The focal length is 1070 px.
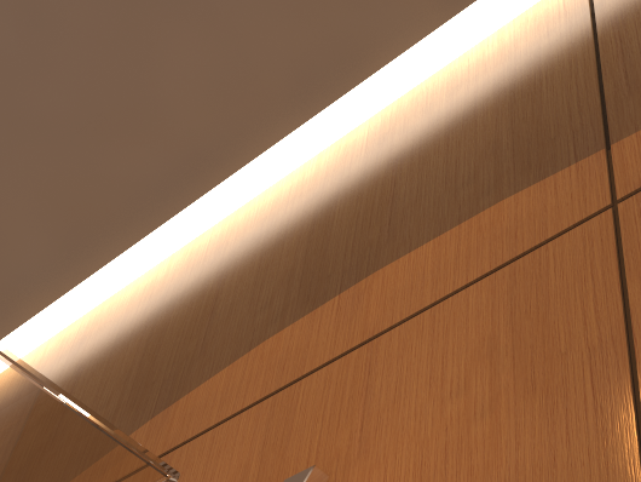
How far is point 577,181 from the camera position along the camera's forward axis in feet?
5.31

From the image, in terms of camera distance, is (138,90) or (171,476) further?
(138,90)

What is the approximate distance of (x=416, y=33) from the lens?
2.18m

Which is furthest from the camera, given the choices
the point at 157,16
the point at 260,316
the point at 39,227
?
the point at 39,227

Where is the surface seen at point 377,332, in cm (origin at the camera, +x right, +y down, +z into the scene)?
(9, 15, 174)

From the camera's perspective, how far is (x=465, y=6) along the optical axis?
6.99 ft

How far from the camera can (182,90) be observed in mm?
2343

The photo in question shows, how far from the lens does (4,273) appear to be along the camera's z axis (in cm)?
275

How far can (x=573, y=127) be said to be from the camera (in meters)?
1.73

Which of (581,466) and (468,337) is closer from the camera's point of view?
(581,466)

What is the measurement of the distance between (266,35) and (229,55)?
0.10m

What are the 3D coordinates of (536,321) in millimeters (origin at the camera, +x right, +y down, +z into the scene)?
(297, 110, 1455)

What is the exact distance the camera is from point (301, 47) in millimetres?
2238

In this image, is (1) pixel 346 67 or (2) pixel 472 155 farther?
(1) pixel 346 67

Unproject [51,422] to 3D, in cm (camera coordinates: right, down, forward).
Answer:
(-24, 16, 97)

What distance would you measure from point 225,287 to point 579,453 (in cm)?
121

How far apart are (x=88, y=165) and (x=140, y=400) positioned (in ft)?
1.92

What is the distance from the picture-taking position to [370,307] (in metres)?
1.81

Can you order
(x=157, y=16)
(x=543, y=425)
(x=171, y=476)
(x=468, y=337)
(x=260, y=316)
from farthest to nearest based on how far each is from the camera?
(x=157, y=16)
(x=260, y=316)
(x=468, y=337)
(x=543, y=425)
(x=171, y=476)

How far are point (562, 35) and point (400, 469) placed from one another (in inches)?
36.6

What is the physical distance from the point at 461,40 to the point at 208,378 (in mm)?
860

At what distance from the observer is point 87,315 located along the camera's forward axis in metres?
2.86

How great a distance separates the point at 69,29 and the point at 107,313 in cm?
78
